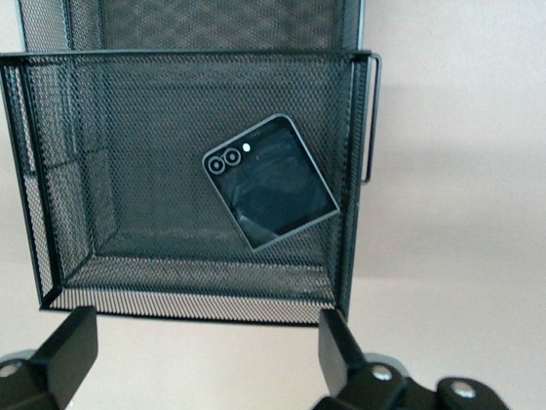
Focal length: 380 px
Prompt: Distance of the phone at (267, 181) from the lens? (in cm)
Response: About 27.0 centimetres.

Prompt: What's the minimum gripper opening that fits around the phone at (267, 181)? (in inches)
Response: About 2.8 inches.

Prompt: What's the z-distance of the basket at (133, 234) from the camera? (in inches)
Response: About 17.1 inches.

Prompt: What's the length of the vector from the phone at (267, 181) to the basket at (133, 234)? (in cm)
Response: About 22.4 centimetres.

